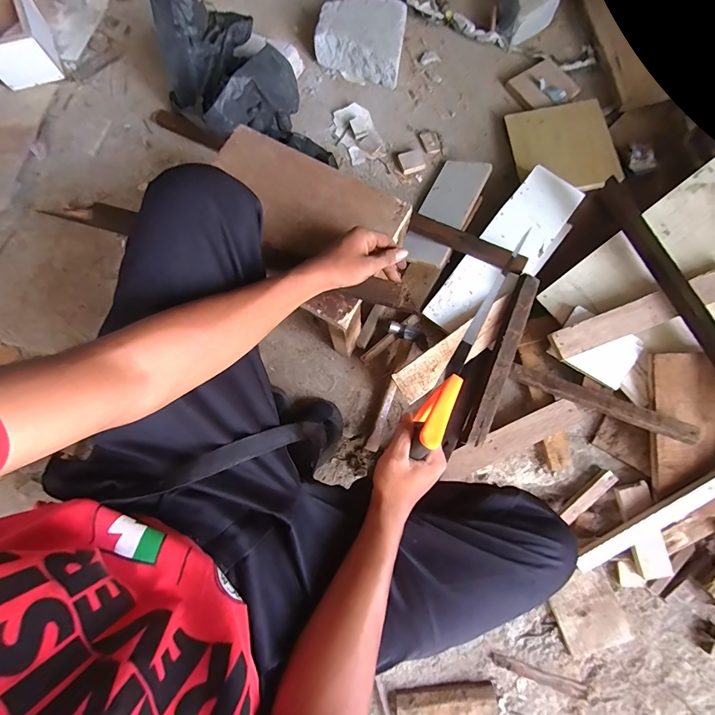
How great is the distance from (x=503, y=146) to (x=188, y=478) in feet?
2.98

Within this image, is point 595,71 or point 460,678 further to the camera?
point 595,71

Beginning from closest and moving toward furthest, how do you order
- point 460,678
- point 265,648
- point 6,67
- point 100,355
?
1. point 100,355
2. point 265,648
3. point 460,678
4. point 6,67

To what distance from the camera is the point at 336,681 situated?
0.34 metres

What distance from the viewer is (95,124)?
0.88 meters

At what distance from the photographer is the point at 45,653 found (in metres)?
0.21

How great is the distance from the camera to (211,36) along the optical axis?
760 millimetres

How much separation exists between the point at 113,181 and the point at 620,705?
1464 mm

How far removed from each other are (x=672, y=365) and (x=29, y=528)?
0.90 metres

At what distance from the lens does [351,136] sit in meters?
0.85

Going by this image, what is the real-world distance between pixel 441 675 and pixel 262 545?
0.54 metres

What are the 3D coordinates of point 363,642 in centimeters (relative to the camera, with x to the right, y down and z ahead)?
(0.6, 27.4, 36.0)

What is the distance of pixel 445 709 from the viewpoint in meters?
0.64

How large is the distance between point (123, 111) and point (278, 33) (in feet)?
1.40

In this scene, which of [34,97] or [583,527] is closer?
[583,527]

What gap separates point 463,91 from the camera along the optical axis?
2.909 ft

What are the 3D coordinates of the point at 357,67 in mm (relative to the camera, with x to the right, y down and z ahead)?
(1, -679, 876)

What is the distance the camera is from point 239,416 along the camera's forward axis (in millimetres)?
452

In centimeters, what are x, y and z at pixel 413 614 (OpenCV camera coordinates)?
(6.2, 28.4, 41.4)

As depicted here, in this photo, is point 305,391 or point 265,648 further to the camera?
point 305,391

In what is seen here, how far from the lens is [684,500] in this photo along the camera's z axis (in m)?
0.64

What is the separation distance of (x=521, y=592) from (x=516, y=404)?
348 millimetres

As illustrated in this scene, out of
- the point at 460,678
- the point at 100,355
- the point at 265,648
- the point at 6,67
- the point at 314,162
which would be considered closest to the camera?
the point at 100,355
